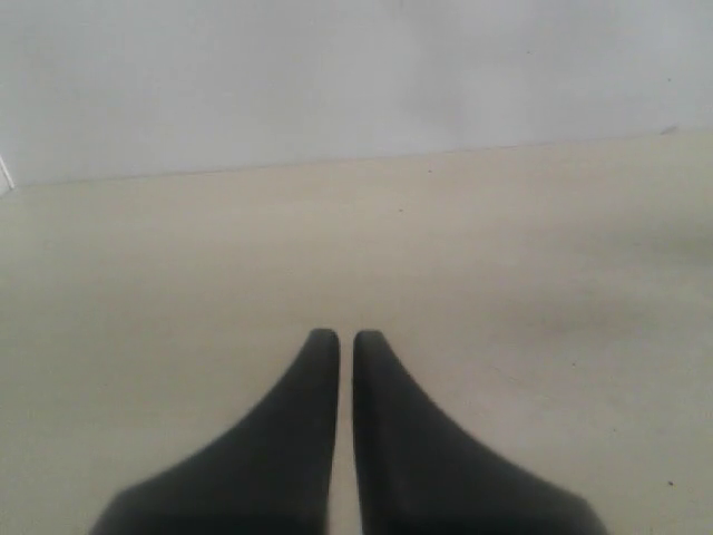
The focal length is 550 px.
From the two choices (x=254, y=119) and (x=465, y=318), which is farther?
(x=254, y=119)

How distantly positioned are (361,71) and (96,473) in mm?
481

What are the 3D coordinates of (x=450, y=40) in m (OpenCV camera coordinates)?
(0.108, -0.226, 0.618)

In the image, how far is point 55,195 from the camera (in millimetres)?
685

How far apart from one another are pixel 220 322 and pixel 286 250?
0.112 metres

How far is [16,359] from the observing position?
16.73 inches

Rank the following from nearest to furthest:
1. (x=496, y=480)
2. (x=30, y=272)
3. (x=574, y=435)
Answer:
(x=496, y=480), (x=574, y=435), (x=30, y=272)

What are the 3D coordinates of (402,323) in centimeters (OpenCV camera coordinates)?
(3.7, 6.2, 41.8)

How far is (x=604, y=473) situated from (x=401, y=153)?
46.5 cm

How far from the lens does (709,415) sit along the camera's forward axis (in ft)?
1.066

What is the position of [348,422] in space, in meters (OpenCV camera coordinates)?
(-0.001, 0.037, 0.114)

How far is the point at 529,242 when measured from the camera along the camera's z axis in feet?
1.639

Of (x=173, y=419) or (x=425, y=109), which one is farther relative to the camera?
(x=425, y=109)

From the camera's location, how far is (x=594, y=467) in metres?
0.302

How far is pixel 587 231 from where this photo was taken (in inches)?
19.98

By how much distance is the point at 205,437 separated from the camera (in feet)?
1.129

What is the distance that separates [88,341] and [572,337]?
366 mm

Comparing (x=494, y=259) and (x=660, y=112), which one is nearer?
(x=494, y=259)

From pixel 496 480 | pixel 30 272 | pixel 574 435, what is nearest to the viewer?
pixel 496 480

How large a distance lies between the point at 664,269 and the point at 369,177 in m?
0.324

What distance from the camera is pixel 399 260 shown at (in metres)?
0.494

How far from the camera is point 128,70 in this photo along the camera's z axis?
2.078 ft

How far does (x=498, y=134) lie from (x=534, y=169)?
77 mm
